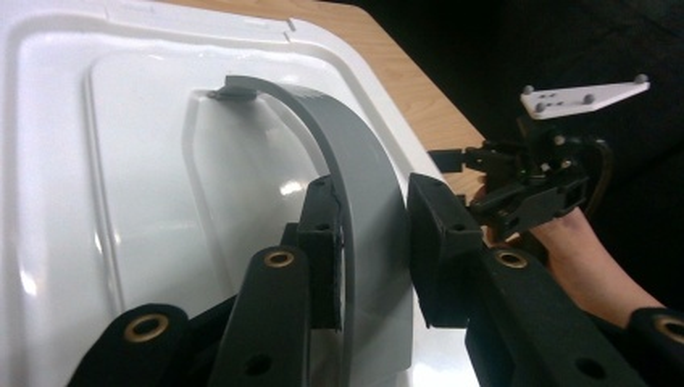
Input: Does the spot at 579,197 lie beyond 10 centimetres of the camera?
Options: Yes | No
Output: Yes
Input: Say how far the spot at 542,137 is from the spot at 354,39.
Options: 11.7 centimetres | 37.4 centimetres | 20.9 centimetres
Output: 37.4 centimetres
Input: Compute the depth of the spot at 518,36 in camera coordinates.
Options: 273.6 centimetres | 103.3 centimetres | 63.5 centimetres | 168.1 centimetres
Output: 103.3 centimetres
Input: What's the range from the camera to the spot at 662,136?
Options: 83.6 centimetres | 18.6 centimetres | 39.4 centimetres
Output: 83.6 centimetres
